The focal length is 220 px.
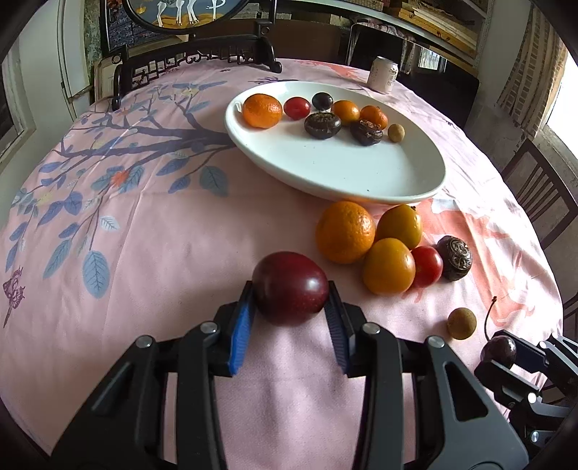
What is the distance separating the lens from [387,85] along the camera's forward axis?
1.352 feet

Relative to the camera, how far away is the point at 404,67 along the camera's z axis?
181.9 cm

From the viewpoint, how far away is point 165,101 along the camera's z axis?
29.4 cm

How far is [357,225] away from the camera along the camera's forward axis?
13.1cm

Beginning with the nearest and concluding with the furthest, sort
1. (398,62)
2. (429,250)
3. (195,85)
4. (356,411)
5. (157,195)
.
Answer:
(356,411) → (429,250) → (157,195) → (195,85) → (398,62)

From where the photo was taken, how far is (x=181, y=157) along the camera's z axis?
0.667ft

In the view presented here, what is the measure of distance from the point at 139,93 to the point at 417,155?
52.8 cm

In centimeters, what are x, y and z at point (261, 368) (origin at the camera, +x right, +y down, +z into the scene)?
(-1.5, 7.7, 10.6)

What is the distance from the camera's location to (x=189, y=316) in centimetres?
11.8

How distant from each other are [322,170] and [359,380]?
17.4 centimetres

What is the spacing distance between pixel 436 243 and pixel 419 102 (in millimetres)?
483

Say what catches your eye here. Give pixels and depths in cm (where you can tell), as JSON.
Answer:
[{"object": "longan", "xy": [462, 322], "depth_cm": 11.2}, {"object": "dark red plum", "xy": [285, 274], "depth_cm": 10.2}, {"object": "white oval plate", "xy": [325, 188], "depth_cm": 14.6}, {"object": "red tomato", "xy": [427, 265], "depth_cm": 13.1}, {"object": "wooden chair", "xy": [542, 202]}, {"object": "brown wrinkled fruit", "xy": [455, 259], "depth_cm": 14.3}]

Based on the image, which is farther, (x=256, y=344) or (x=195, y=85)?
(x=195, y=85)

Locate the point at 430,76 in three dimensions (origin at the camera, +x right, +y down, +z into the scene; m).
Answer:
(1.377, -1.489, 1.439)

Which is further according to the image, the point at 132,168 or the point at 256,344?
the point at 132,168

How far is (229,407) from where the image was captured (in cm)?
8.9

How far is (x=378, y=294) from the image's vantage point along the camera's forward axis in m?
0.13

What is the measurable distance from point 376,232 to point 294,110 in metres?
0.18
